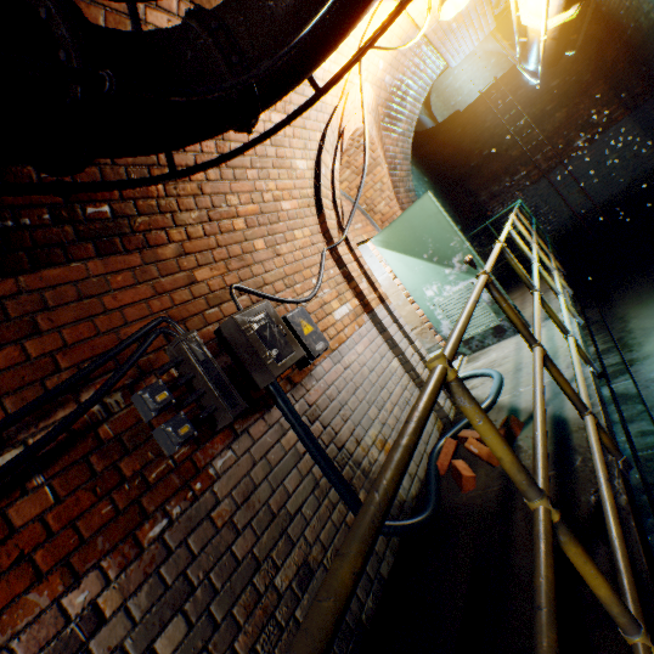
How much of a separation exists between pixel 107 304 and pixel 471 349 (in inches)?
186

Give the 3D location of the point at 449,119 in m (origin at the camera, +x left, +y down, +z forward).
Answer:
(-3.34, -5.72, 10.54)

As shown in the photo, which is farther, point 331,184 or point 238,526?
point 331,184

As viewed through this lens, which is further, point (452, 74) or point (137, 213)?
point (452, 74)

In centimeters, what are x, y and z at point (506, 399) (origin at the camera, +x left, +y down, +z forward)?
(-163, 65, 369)

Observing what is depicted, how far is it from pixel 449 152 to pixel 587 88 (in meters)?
3.26

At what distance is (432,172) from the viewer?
10784 millimetres

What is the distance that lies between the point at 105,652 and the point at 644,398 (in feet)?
16.1

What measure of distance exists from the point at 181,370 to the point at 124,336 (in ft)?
1.12

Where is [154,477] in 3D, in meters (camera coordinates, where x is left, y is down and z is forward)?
(0.80, 0.69, 1.80)

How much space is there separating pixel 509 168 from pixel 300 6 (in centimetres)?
1047

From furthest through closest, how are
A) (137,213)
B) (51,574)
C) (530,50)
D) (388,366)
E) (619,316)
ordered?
1. (619,316)
2. (530,50)
3. (388,366)
4. (137,213)
5. (51,574)

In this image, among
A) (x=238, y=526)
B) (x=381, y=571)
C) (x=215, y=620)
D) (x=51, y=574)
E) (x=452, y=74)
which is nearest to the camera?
(x=51, y=574)

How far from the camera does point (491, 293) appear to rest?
2.27 metres

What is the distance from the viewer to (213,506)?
1949mm

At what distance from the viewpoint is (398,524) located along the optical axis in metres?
2.55

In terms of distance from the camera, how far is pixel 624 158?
9319mm

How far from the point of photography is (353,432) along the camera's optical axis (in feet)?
9.84

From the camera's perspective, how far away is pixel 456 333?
4.66 feet

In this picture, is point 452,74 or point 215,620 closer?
point 215,620

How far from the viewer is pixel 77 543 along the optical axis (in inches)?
58.6

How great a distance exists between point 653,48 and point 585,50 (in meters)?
1.98

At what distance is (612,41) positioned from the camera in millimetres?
8404
